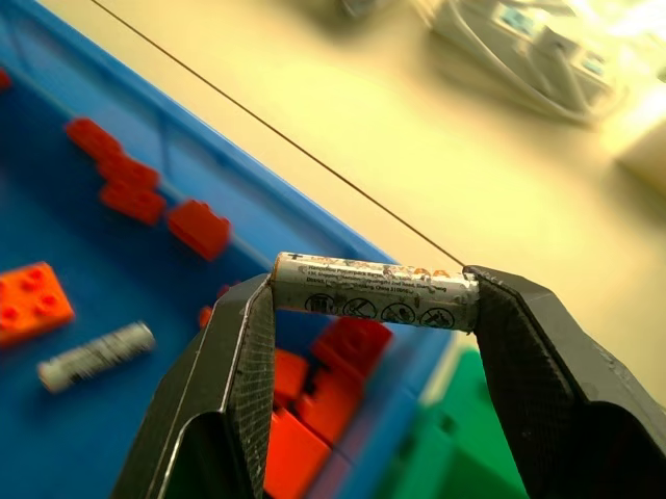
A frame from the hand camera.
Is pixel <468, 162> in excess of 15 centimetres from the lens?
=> Yes
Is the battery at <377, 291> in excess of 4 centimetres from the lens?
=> Yes
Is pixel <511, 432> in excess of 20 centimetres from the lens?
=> No
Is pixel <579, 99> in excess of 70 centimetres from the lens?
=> No
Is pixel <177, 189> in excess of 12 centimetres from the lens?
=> Yes
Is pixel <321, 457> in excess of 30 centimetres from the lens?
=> No
